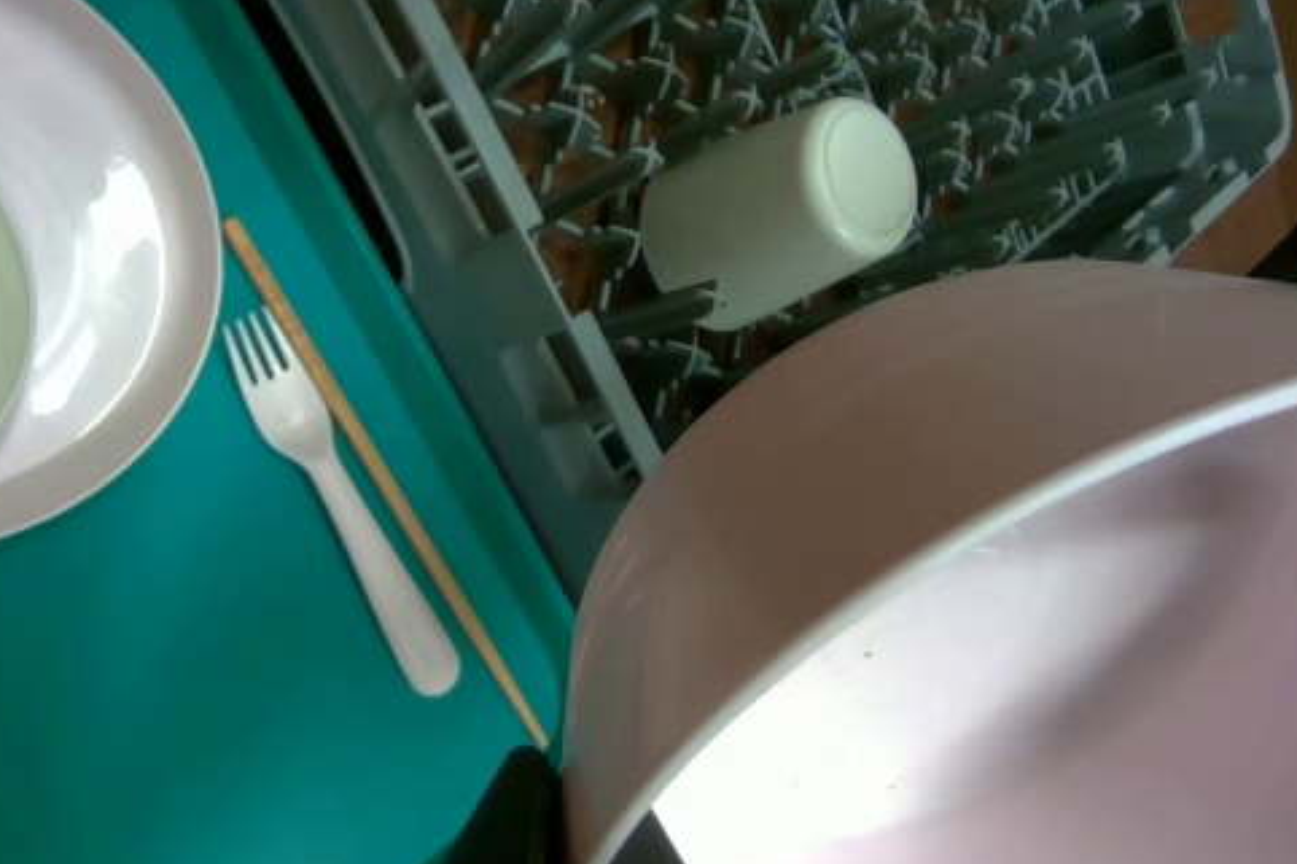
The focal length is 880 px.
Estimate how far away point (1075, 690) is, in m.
0.128
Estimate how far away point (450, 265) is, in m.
0.296
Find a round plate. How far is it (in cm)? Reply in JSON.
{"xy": [9, 63], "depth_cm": 27.1}
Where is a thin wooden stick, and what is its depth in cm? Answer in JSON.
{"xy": [235, 232], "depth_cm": 30.7}
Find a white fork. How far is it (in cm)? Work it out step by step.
Position in the image: (278, 386)
Edge pixels: (242, 322), (437, 693)
Size in the image = sqrt((437 - 242)**2 + (693 - 322)**2) = 419 px
Physical size ~ 15.8 cm
Depth = focal length * physical size / size in the image = 880 * 15.8 / 419 = 33.2 cm
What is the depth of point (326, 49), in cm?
28.0
